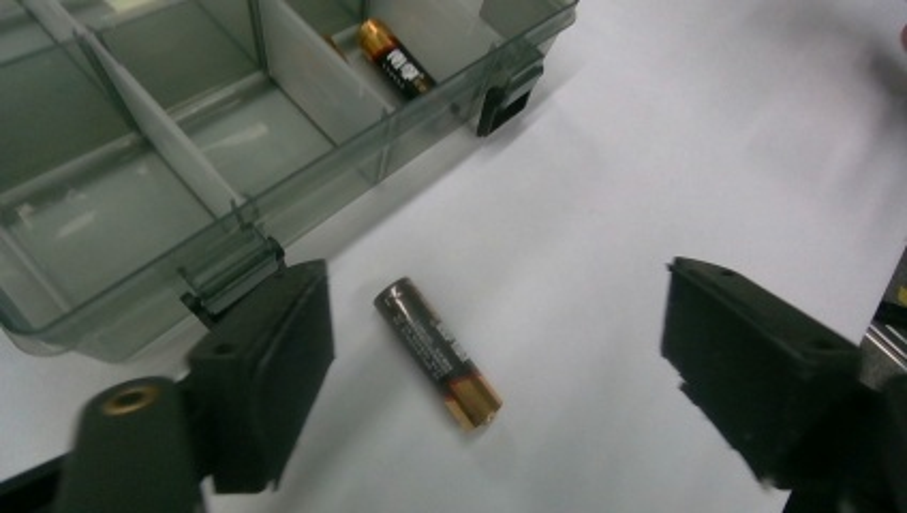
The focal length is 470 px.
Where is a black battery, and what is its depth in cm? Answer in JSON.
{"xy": [435, 351], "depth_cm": 13.7}
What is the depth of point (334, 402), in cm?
13.8
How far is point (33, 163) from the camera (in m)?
0.134
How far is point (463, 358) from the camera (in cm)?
13.9
